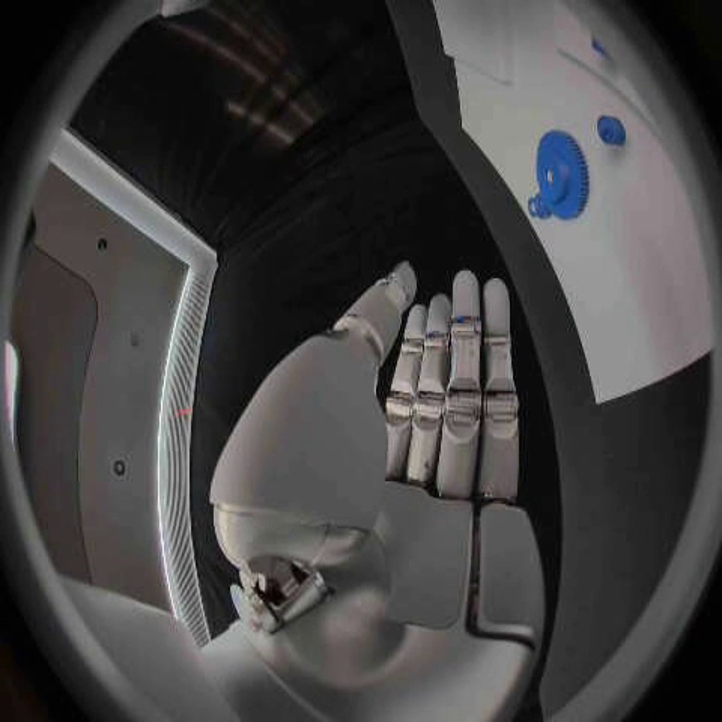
In this image, which is closer: point (318, 151) or point (217, 280)? -> Point (318, 151), it seems.
Find the real distance, not the image one, between point (337, 269) and point (235, 194). In millimeters, please. Roughly is fine. -> Looks like 922 millimeters.
Estimate how far from the lens point (208, 369) is. In millimeters, please. Roughly is fine. -> I'd estimate 1185 millimeters.
is point (235, 194) closer than 400 millimeters to the camera
(Y/N) -> N
Depth reading at point (309, 238)? In millimeters, please. Roughly is fine. -> It's 941 millimeters away.
